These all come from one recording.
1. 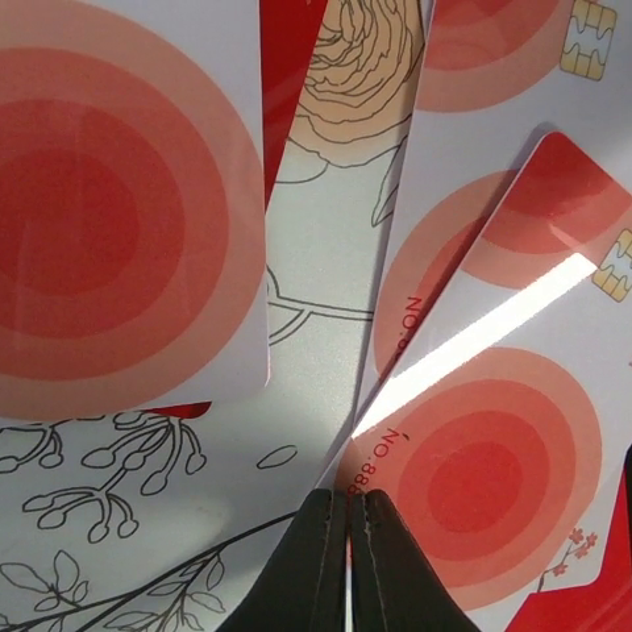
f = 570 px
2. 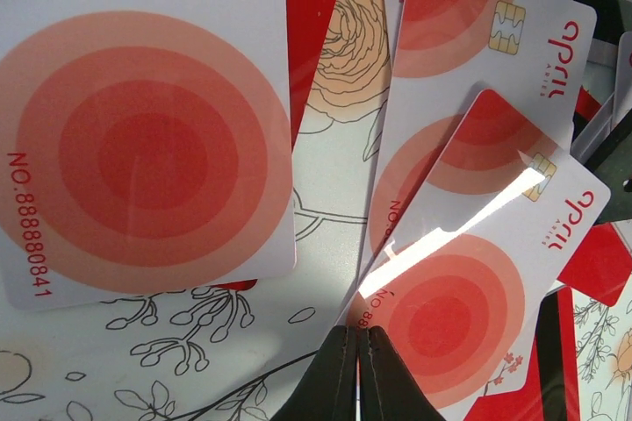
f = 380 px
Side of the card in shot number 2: right.
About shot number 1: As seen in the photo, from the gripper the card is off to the left.
